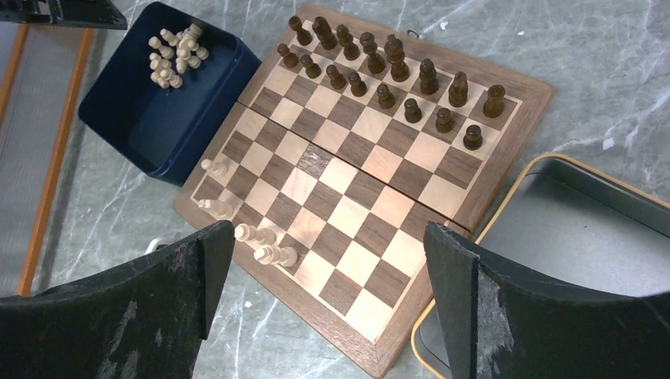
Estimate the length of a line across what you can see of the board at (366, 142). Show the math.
True span ~ 28.5 cm
Opposite edges: (275, 295), (427, 42)
Span in pixels = sqrt((427 - 275)**2 + (295 - 42)**2) = 295 px
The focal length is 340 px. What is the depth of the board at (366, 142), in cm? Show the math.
Depth = focal length * true span / span in pixels = 340 * 28.5 / 295 = 32.8 cm
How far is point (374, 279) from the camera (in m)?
0.297
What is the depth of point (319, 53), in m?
0.375
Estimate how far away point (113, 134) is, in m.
0.462
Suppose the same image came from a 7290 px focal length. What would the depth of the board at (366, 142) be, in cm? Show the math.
Depth = focal length * true span / span in pixels = 7290 * 28.5 / 295 = 704.3 cm
